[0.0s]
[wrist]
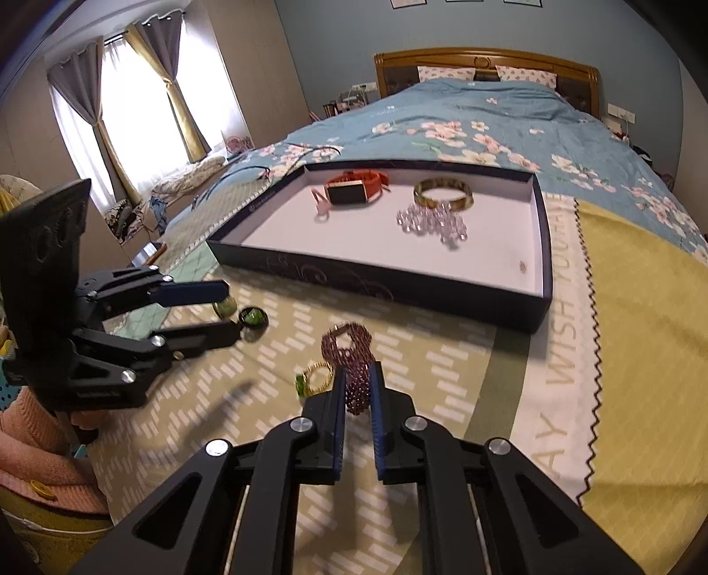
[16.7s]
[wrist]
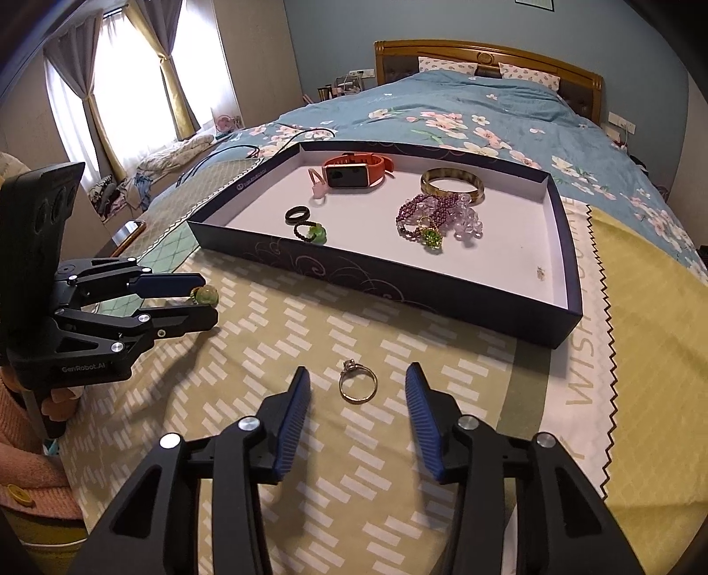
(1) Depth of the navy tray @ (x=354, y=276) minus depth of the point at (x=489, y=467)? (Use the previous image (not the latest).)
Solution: About 4.8 in
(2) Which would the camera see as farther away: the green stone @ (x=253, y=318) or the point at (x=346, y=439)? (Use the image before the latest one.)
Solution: The green stone @ (x=253, y=318)
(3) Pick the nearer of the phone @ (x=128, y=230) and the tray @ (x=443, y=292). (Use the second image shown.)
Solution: The tray
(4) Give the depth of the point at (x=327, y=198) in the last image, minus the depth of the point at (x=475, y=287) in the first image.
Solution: 4.3 in
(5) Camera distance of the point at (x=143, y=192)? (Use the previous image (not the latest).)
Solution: About 66.8 in
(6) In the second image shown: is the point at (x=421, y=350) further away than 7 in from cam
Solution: No
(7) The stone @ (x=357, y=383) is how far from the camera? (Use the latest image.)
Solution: About 5.2 in
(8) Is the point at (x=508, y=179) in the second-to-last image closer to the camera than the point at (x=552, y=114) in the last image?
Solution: Yes
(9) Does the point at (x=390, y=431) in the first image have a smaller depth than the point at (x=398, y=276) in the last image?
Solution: Yes
